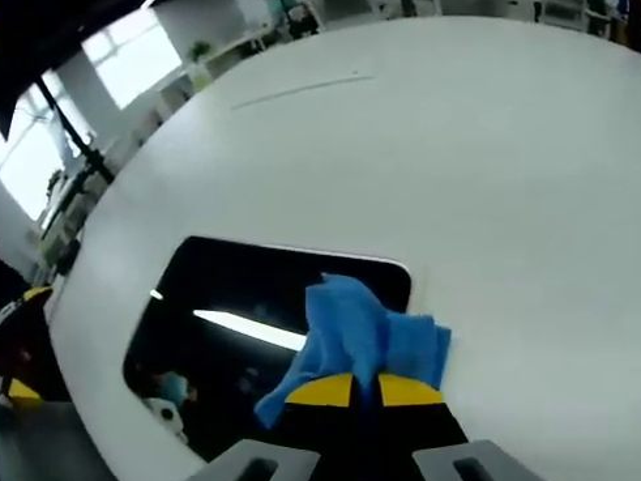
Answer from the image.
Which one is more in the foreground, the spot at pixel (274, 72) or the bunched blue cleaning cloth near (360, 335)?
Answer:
bunched blue cleaning cloth near (360, 335)
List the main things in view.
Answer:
A tablet-like device with a glossy black surface, a blue cloth, a gripper with yellow and black tips, a white table, and windows in the background.
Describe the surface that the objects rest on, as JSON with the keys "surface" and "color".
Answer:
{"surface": "table", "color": "white"}
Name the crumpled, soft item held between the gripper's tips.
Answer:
A blue cloth
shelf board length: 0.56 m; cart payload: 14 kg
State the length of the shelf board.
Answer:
0.56 m
